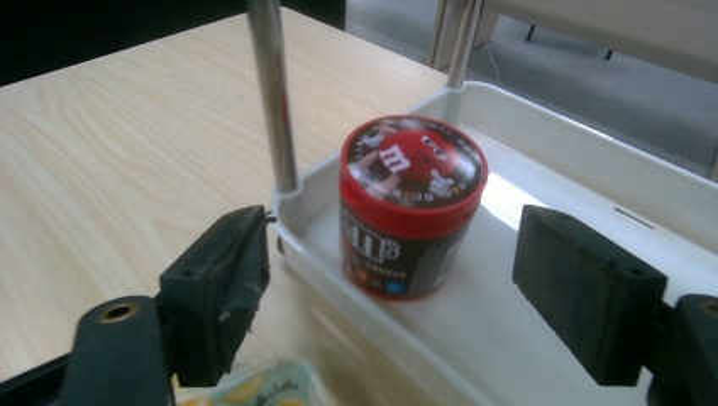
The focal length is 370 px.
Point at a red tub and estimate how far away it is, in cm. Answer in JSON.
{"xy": [412, 205], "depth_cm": 14.4}
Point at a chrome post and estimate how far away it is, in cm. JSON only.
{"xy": [271, 93], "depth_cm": 15.3}
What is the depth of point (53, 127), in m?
0.339
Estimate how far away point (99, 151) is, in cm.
32.1
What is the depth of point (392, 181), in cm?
14.9
